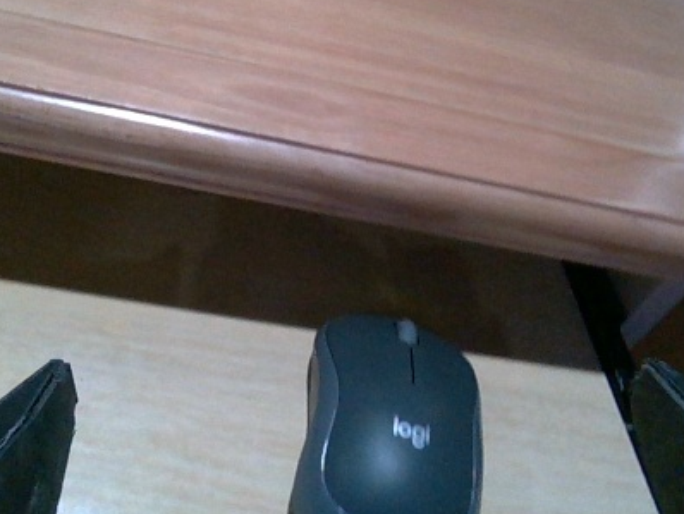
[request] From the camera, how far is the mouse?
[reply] Roughly 0.190 metres
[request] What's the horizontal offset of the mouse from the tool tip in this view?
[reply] 0.020 metres to the right
